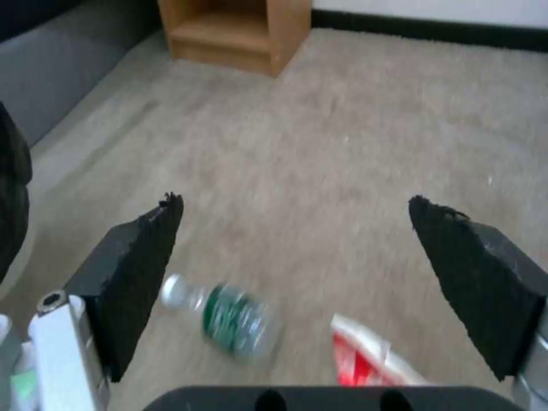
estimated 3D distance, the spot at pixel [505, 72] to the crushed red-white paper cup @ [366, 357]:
79 centimeters
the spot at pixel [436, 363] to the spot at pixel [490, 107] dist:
54 centimeters
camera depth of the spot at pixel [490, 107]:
66 centimeters
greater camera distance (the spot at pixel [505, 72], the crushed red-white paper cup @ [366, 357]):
the spot at pixel [505, 72]
